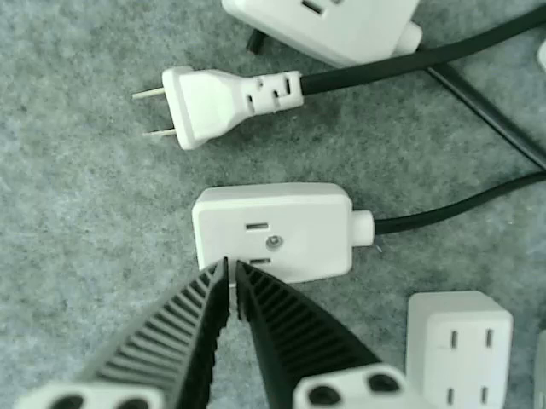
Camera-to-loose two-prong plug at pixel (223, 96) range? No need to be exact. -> About 109 millimeters.
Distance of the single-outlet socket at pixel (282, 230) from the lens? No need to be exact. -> About 119 millimeters.
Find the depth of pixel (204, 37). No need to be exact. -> About 122 millimeters.
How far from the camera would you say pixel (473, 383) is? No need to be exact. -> About 134 millimeters.
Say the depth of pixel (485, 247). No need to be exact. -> About 144 millimeters.
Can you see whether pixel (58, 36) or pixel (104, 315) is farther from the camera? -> Pixel (104, 315).
